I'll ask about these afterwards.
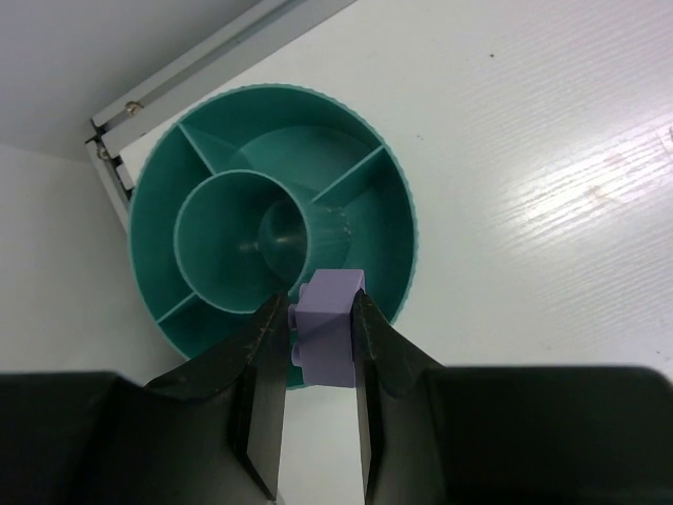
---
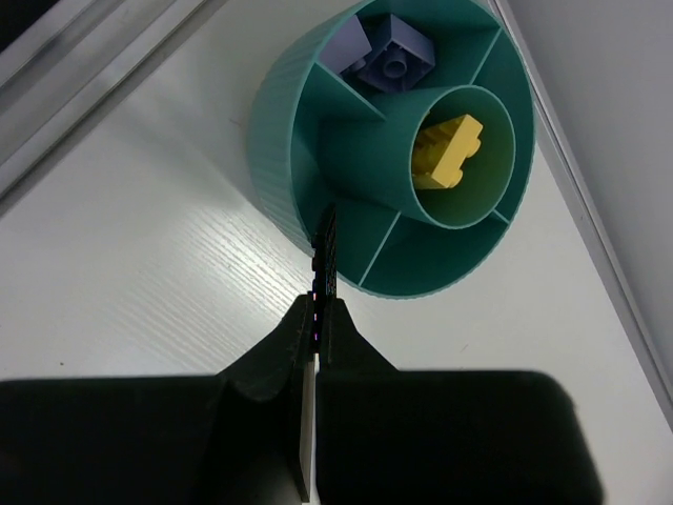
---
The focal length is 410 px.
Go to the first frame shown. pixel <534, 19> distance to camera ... 256mm
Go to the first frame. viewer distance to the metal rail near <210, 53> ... 316mm
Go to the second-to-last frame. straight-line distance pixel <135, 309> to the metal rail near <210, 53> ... 238mm
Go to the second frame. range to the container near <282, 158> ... 172mm
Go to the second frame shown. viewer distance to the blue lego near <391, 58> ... 221mm
